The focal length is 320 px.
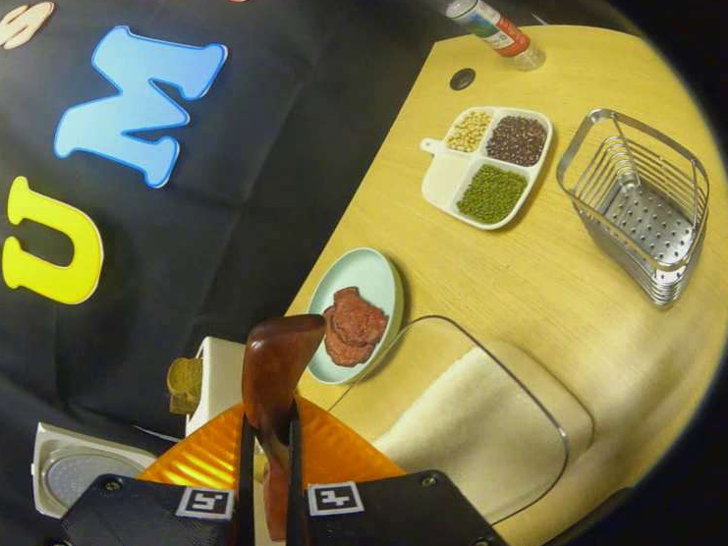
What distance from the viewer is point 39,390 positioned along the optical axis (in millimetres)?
511

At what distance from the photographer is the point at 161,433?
728 mm

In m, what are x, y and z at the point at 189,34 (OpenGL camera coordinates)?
(-0.282, 0.537, -0.373)

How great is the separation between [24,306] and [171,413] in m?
0.567

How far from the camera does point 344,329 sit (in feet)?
1.436

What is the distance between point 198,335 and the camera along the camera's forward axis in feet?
2.208

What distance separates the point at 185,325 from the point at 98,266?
0.869 feet

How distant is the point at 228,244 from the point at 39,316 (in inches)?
22.96

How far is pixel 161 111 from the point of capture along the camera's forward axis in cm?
43.6

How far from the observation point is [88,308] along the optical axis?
53.7 cm

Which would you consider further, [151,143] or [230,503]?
[151,143]

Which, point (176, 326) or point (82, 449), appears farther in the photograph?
point (176, 326)

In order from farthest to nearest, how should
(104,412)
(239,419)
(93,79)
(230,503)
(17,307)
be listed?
1. (104,412)
2. (17,307)
3. (93,79)
4. (239,419)
5. (230,503)

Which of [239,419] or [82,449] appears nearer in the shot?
[239,419]

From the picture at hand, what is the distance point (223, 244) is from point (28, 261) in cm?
52.1

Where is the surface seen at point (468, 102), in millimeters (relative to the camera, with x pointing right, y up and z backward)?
(186, 288, -408)

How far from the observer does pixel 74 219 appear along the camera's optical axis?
0.451 m

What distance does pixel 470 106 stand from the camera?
402mm

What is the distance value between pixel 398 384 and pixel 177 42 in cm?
75.5

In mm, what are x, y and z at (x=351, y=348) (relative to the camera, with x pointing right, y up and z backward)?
(-13, -114, -415)

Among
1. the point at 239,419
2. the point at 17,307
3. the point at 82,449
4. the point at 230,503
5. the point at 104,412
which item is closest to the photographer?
the point at 230,503

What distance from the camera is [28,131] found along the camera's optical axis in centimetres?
31.5

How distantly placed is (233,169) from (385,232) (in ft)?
1.057
